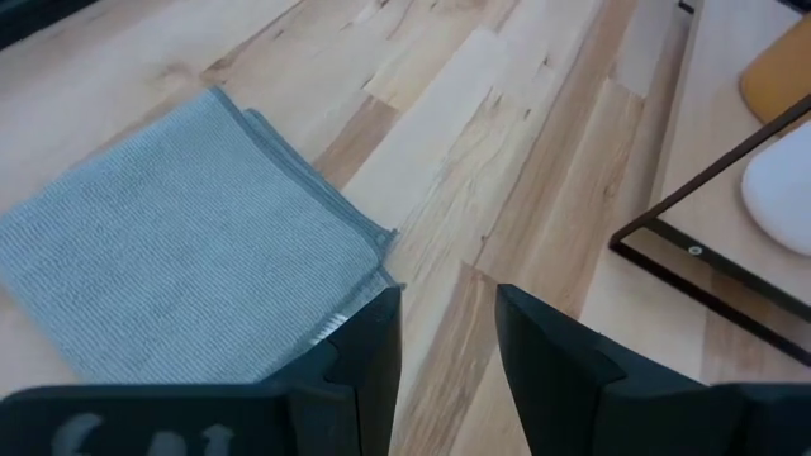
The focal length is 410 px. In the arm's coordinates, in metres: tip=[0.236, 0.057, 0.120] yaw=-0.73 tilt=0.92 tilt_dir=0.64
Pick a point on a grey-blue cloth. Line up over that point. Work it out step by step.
Grey-blue cloth: at (186, 255)
Where the gripper would land: (367, 391)
Offset right in the image: about -0.100 m
Offset up in the image: about 0.058 m
Image right, in the arm's axes = (cos(yaw), sin(yaw)) = (cos(-0.73), sin(-0.73)) = (0.745, -0.667)
Image up, in the arm's axes = (-sin(yaw), cos(yaw)) = (0.667, 0.745)
Move = offset right * image right + offset up * image up = -0.100 * (0.745, -0.667) + 0.058 * (0.667, 0.745) = (-0.036, 0.110) m
Target = tip + move = (0.236, 0.057) + (-0.036, 0.110) = (0.200, 0.167) m
Distance to move = sqrt((-0.036)^2 + 0.110^2) = 0.116 m
Lined up already (within 0.02 m)? 0.116 >= 0.02, so no
